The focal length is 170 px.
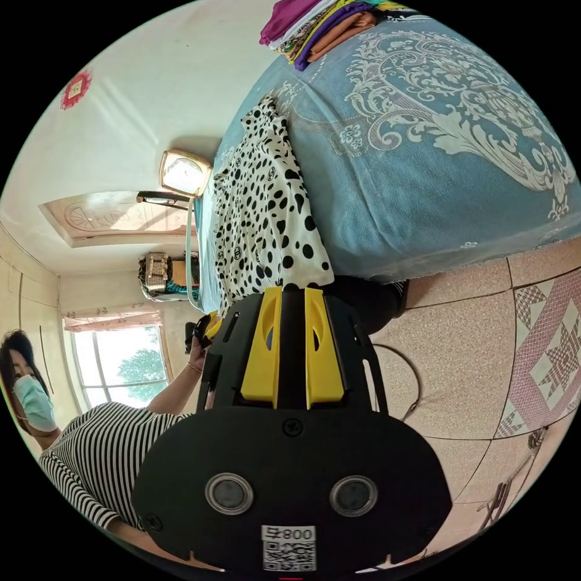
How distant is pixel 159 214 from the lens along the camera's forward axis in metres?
1.411

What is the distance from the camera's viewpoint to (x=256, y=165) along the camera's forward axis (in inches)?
15.75

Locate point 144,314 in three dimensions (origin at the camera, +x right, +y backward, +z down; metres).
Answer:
(-2.520, -2.323, 0.395)

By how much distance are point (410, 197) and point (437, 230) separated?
4.5 cm

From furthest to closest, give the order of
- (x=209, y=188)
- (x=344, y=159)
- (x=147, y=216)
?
(x=147, y=216), (x=209, y=188), (x=344, y=159)

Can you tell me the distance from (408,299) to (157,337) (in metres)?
3.575

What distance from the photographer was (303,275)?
25.6 cm

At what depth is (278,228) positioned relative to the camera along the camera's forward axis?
11.58 inches

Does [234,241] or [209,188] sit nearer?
[234,241]

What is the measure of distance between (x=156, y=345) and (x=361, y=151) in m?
3.647

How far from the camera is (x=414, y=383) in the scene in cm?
54.3

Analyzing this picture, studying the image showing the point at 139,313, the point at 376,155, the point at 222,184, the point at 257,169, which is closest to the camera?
the point at 376,155

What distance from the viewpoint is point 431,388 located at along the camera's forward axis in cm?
47.9

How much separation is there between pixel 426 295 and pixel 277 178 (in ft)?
2.055

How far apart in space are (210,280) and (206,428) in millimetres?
905

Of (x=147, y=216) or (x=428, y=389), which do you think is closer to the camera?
(x=428, y=389)

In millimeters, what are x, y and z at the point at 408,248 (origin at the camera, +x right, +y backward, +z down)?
(142, -176, -52)

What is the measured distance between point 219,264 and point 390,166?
2.007ft

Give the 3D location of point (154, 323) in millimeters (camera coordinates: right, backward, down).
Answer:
(-2385, -2429, 554)

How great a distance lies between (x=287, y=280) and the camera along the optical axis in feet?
0.878

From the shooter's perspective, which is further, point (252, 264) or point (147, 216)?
point (147, 216)

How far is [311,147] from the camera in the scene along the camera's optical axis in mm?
243

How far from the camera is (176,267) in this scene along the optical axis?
2267 mm
